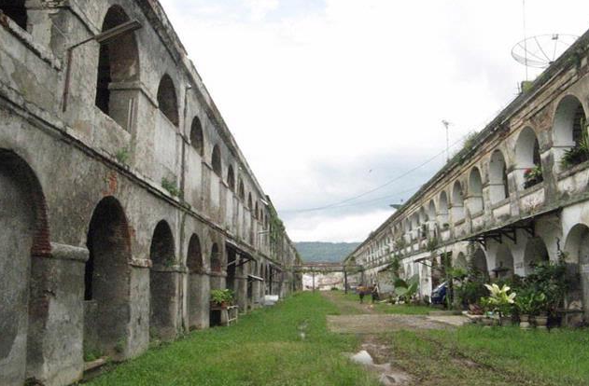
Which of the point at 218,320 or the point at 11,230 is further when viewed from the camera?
the point at 218,320

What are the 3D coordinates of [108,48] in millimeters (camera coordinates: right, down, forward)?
(-3256, -2544, 9365)

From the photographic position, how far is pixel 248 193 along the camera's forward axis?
24.0 meters

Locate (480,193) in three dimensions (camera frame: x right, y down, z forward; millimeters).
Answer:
(6787, 17, 19483)

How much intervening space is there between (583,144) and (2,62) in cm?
1131

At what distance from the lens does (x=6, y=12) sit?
8.48 meters

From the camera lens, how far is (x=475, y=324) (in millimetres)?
13521

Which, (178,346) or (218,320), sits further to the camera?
(218,320)

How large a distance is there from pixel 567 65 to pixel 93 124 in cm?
1025

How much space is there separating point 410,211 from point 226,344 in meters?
22.3

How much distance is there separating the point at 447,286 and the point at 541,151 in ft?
30.4

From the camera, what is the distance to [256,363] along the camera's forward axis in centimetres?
790

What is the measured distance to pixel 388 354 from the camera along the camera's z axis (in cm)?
923

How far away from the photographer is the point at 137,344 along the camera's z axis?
8.91 m

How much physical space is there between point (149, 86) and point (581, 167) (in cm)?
924

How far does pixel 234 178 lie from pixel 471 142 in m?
8.58

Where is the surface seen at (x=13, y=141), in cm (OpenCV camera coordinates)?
(-291, -54, 554)

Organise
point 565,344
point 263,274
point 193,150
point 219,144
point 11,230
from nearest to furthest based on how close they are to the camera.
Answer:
point 11,230 < point 565,344 < point 193,150 < point 219,144 < point 263,274

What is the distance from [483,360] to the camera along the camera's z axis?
8136 millimetres

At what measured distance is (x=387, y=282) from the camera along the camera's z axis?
120 feet

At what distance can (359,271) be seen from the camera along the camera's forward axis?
5844cm

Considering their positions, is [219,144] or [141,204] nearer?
[141,204]

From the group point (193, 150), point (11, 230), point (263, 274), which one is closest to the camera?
point (11, 230)
